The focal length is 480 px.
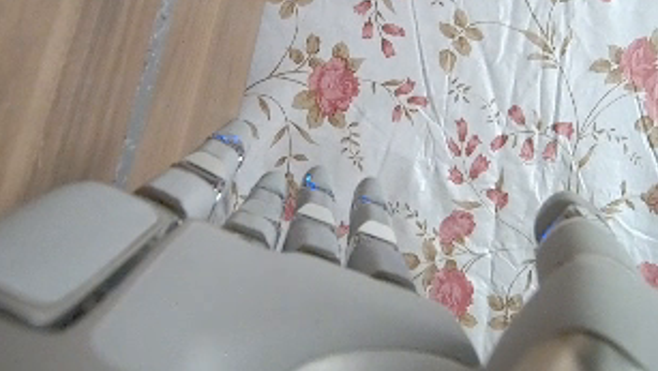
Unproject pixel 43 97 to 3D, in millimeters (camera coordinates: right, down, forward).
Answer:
(-95, -28, 159)

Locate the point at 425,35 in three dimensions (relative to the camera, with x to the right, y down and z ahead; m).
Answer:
(0.111, -0.160, 0.532)

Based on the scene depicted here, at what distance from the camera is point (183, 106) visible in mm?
311

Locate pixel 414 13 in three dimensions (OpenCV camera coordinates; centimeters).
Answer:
(9.9, -18.4, 53.2)

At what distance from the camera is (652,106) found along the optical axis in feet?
1.768

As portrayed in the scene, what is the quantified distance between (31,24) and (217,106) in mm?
259

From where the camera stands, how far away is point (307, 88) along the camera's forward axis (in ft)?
1.711

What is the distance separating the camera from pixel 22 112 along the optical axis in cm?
14.9

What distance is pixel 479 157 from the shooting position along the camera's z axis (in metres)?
0.529

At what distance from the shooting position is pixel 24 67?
5.71 inches

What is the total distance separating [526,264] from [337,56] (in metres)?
0.299

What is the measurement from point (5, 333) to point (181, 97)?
26.3cm

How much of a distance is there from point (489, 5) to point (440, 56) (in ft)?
0.273

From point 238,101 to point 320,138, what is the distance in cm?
9.6

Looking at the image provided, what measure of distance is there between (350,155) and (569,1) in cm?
31.0

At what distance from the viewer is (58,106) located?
0.552 ft

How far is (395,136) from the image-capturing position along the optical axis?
0.524 metres

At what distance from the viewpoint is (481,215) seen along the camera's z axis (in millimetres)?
527
